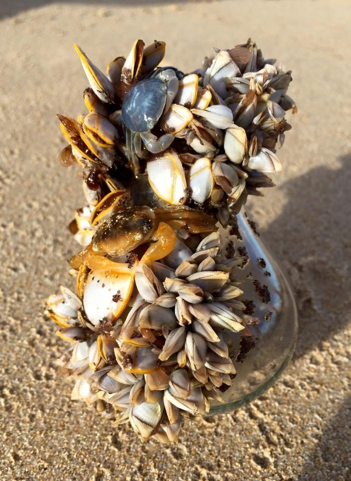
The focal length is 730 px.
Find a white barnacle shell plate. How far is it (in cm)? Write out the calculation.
Pixel: (106, 294)
Endpoints: (88, 317), (124, 272)
Size in the image = sqrt((124 - 88)^2 + (317 - 272)^2) = 58 px
Real size ≈ 2.6 cm
Distance from the camera = focal length * real size / size in the image = 730 * 2.6 / 58 = 32.7 cm
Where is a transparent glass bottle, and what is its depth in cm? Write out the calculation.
Pixel: (268, 328)
Endpoints: (243, 214), (252, 399)
Size in the image = sqrt((252 - 243)^2 + (399 - 214)^2) = 185 px
Real size ≈ 9.6 cm
Distance from the camera = focal length * real size / size in the image = 730 * 9.6 / 185 = 37.9 cm
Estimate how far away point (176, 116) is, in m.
0.32
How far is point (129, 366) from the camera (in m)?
0.31
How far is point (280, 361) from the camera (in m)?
0.39
